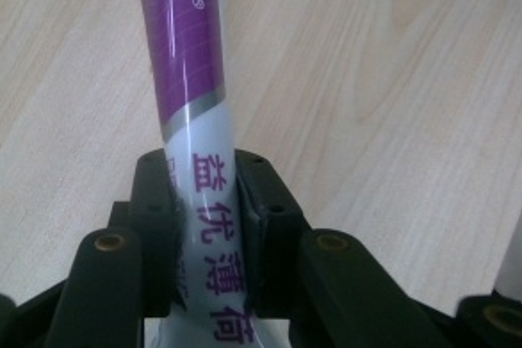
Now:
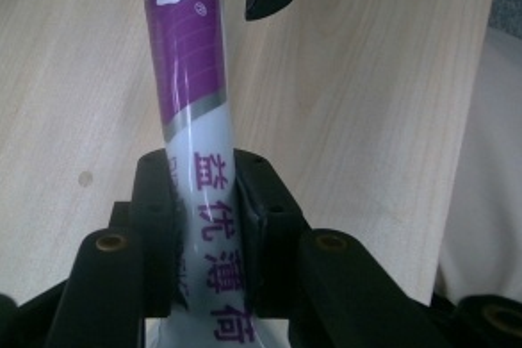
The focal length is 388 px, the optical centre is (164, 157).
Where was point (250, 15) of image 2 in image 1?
moved
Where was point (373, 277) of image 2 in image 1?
on the gripper
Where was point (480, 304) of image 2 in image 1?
on the gripper
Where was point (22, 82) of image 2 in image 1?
out of view
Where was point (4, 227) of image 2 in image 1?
[65, 107]
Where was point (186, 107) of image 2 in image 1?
moved
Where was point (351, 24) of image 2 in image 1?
out of view
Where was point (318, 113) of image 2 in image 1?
[412, 32]
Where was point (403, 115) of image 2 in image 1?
[507, 46]
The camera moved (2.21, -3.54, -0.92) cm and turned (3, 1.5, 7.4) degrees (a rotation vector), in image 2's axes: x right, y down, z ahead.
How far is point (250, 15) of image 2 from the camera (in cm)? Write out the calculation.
Match in image 1: it moved, so can't triangulate
Depth: about 10.7 cm
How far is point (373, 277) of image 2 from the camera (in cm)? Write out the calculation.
Match in image 1: it moves with the camera, so can't triangulate
Depth: about 6.0 cm
